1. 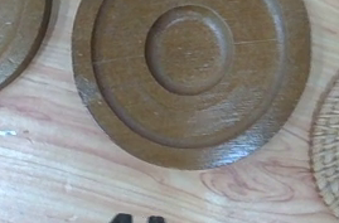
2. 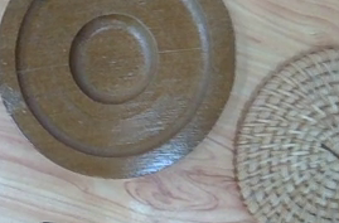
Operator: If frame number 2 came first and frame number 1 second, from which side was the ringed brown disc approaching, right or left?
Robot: left
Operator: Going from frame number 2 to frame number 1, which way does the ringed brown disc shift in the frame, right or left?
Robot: right
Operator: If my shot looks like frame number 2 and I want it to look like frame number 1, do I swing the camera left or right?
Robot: left
